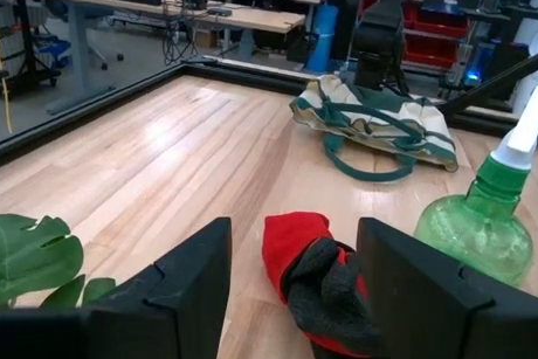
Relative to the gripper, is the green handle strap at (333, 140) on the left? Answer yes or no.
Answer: No
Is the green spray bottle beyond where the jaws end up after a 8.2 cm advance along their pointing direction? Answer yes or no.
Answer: Yes
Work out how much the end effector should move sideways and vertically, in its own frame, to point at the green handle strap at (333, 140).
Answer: Right by 8.7 cm and down by 8.4 cm
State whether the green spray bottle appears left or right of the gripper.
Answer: Right
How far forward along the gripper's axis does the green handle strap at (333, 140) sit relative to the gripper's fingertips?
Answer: 41.6 cm
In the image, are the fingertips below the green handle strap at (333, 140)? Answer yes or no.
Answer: Yes
